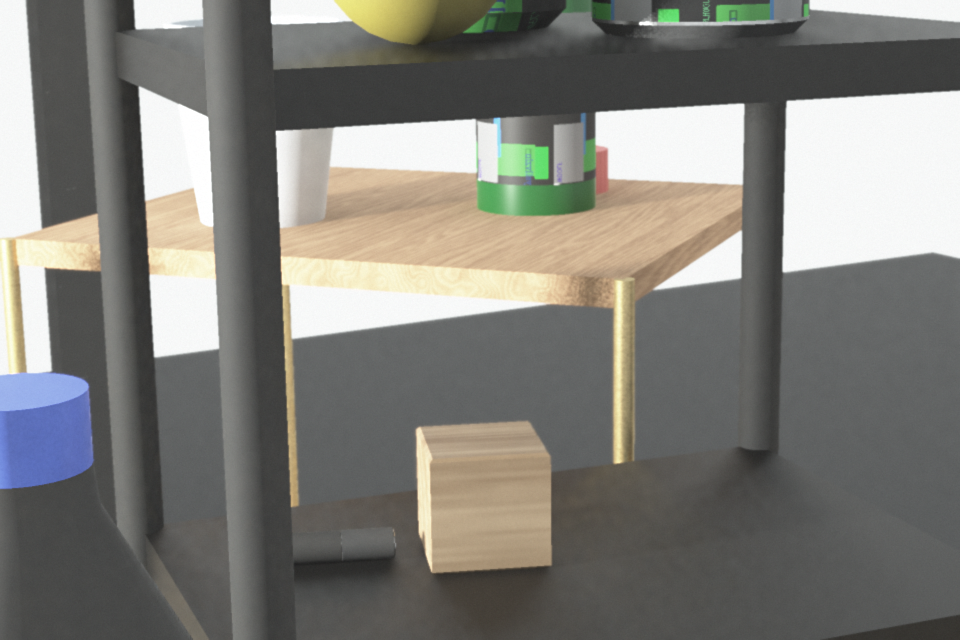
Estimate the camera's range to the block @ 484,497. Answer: 58.6 cm, roughly.
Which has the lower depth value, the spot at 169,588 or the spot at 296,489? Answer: The spot at 169,588 is nearer.
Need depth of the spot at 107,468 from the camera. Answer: I'd estimate 204.6 cm.
